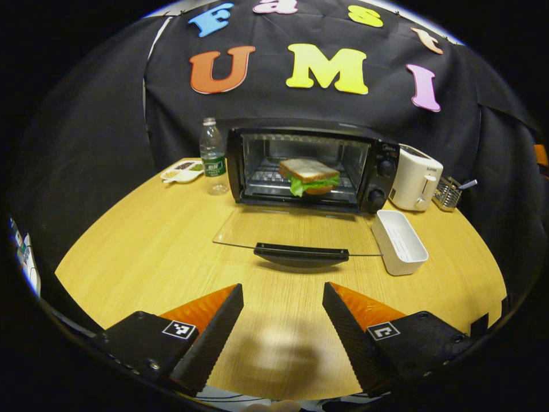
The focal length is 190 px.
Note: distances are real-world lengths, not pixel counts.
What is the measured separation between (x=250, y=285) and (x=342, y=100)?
0.75m

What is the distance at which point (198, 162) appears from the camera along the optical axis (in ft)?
1.97

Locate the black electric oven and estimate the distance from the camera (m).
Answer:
[312,166], 0.391 m

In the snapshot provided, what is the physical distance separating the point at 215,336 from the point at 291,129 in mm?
330

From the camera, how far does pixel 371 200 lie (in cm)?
33.2

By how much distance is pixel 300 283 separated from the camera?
243 mm

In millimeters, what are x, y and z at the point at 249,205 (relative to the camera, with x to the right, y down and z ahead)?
(-57, -1, 413)

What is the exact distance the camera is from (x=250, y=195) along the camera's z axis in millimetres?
390

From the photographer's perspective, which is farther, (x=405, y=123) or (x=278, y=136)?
(x=405, y=123)

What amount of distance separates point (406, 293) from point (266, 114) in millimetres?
766

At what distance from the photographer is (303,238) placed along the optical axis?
0.32 meters

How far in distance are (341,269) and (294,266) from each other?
7.8cm

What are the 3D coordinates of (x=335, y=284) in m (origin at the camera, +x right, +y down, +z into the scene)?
(0.050, 0.075, 0.133)

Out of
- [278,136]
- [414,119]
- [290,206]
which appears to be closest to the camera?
[278,136]

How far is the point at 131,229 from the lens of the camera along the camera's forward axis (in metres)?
0.33

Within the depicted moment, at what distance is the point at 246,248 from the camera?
306mm

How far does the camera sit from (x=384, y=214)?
1.053ft

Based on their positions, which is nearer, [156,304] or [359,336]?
[359,336]
